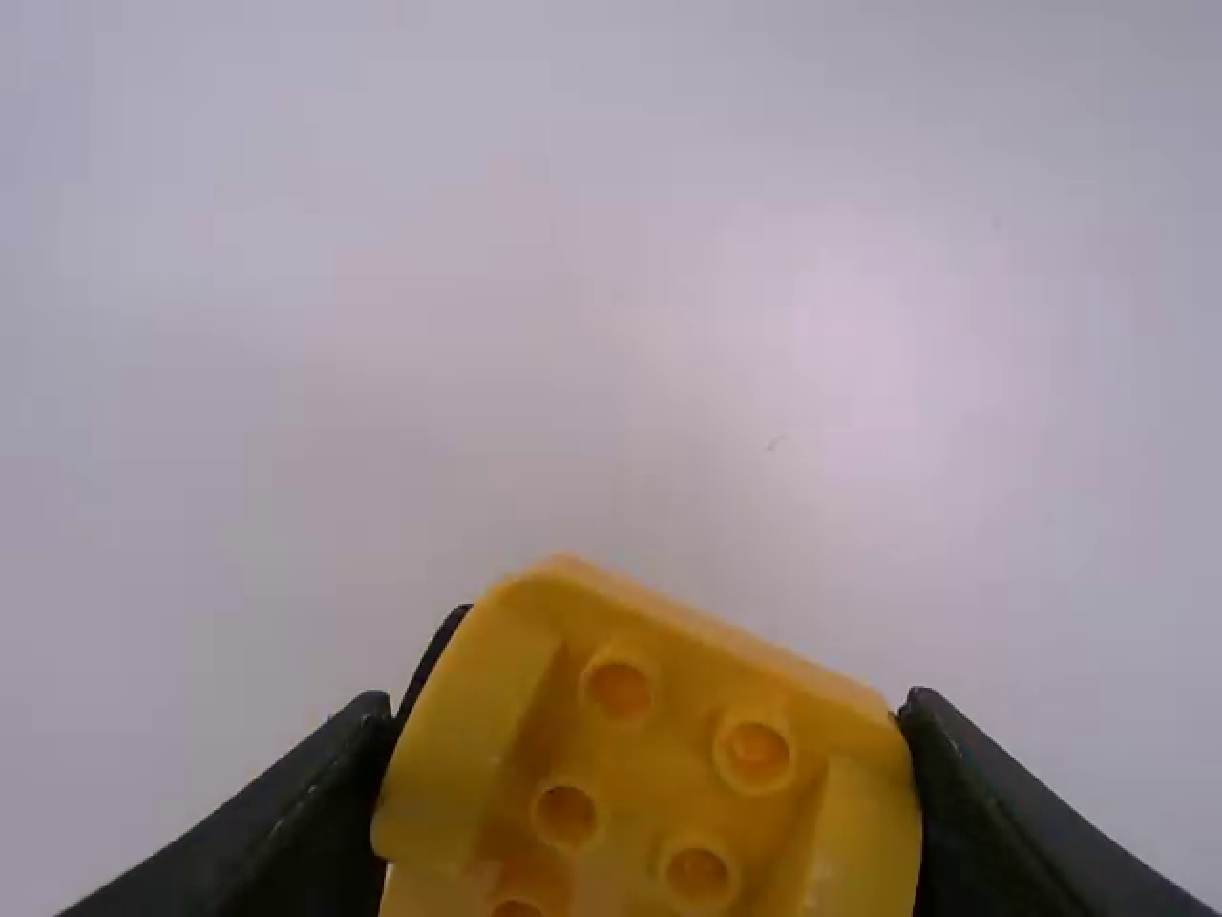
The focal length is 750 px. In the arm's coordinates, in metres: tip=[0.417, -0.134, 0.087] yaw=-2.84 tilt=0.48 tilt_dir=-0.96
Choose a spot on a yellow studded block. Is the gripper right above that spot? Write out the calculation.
Yellow studded block: pixel (650, 763)
Going straight down, the gripper lands at: (631, 736)
Offset right in the picture ~ 0.004 m
Offset up in the picture ~ 0.001 m
Picture right, in the arm's axes = (cos(yaw), sin(yaw)) = (cos(-2.84), sin(-2.84)) = (-0.955, -0.297)
Picture up, in the arm's axes = (-sin(yaw), cos(yaw)) = (0.297, -0.955)
Move = offset right * picture right + offset up * picture up = 0.004 * (-0.955, -0.297) + 0.001 * (0.297, -0.955) = (-0.004, -0.002) m
Goal = tip + move = (0.417, -0.134) + (-0.004, -0.002) = (0.413, -0.136) m
Distance to move = sqrt((-0.004)**2 + (-0.002)**2) = 0.004 m
Lined up (within 0.02 m)? 0.004 < 0.02, so yes
